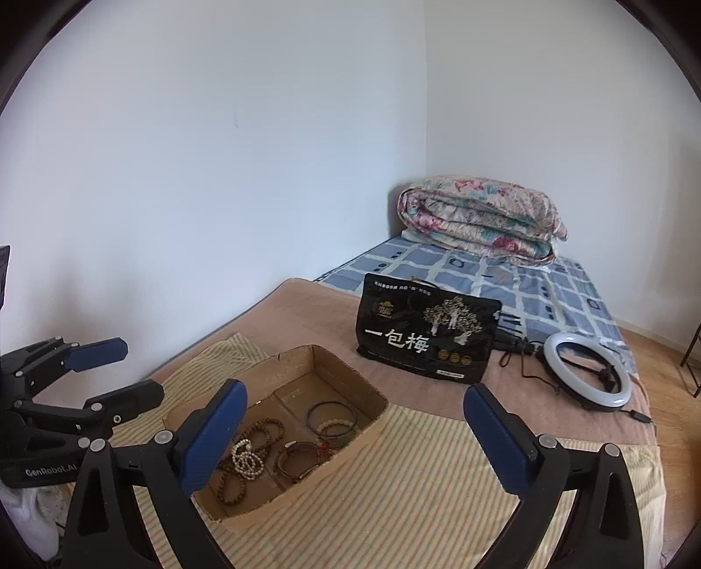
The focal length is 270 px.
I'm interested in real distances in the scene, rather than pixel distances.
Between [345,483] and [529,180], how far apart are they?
1589 mm

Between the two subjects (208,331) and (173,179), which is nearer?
(173,179)

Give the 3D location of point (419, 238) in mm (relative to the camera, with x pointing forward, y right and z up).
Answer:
(1142, 298, 290)

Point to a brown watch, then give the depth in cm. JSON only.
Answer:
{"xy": [298, 460], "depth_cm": 29.5}

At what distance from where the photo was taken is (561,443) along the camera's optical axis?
280 millimetres

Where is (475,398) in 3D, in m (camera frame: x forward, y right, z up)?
(0.101, 0.052, -0.040)

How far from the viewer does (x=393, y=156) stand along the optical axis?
105.1cm

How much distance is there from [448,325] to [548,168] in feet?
4.436

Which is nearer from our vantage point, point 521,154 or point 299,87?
point 299,87

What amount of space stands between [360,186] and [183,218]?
65.1 cm

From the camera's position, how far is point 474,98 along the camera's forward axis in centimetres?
107.0

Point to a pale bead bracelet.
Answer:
(335, 427)

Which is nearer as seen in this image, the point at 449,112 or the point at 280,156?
the point at 280,156

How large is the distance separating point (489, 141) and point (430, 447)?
153.2 centimetres

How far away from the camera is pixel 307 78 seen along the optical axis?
20.55 inches

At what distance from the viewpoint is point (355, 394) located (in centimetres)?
37.5

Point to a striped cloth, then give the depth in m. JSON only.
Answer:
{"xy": [416, 482], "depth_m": 0.273}

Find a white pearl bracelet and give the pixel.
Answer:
(246,458)

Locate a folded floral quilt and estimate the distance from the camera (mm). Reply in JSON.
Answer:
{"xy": [482, 219], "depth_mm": 982}

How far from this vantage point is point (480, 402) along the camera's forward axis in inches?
3.78

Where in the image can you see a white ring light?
[587,372]

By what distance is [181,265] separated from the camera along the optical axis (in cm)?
44.1

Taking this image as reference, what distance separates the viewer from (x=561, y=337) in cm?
48.5
